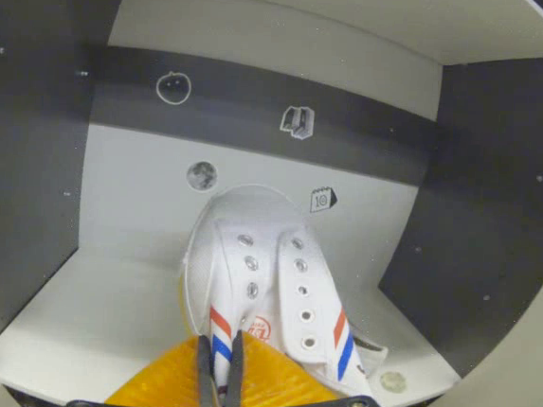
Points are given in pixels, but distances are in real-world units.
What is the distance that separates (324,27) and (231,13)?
0.390 ft

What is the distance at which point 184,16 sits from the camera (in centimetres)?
28.1

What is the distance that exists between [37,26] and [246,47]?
0.234m

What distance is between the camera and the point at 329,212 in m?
0.388

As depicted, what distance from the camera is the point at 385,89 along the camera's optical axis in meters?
0.365

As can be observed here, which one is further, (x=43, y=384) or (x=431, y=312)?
(x=431, y=312)

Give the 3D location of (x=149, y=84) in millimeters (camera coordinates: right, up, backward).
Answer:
(-129, 147, -284)

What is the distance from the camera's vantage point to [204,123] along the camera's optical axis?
310 mm

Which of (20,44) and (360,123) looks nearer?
(20,44)

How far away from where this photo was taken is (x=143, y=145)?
1.012ft

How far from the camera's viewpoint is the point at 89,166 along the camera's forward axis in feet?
0.999

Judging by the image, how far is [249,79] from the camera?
0.303 metres

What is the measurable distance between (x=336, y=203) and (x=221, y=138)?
0.174 metres

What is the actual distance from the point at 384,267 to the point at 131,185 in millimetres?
393

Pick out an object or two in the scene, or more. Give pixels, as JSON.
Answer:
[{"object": "white shelf", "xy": [78, 321]}, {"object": "white canvas shoe", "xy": [267, 269]}]

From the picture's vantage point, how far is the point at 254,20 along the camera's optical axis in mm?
300

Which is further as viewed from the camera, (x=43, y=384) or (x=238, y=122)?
(x=238, y=122)

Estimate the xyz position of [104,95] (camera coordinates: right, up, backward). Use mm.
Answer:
(-182, 137, -278)
